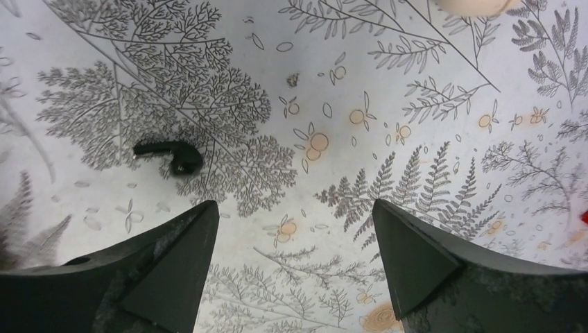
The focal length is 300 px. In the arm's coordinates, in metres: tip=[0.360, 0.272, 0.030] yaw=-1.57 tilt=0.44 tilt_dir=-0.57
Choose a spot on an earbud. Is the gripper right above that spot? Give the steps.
Earbud: pixel (186, 164)
Spot straight below the gripper: (284, 181)
Error right in the picture ≈ -0.049 m
Error up in the picture ≈ 0.020 m
Picture right, in the arm's axes = (cos(yaw), sin(yaw)) = (cos(-1.57), sin(-1.57)) = (0.001, -1.000)
Picture up, in the arm's axes = (-sin(yaw), cos(yaw)) = (1.000, 0.001)
Move = error right * picture right + error up * picture up = -0.049 * (0.001, -1.000) + 0.020 * (1.000, 0.001) = (0.020, 0.049) m
Goal = tip + move = (0.360, 0.272) + (0.020, 0.049) = (0.380, 0.321) m
Length of the move = sqrt(0.020^2 + 0.049^2) = 0.053 m
Lined up (within 0.02 m)? 0.053 >= 0.02, so no
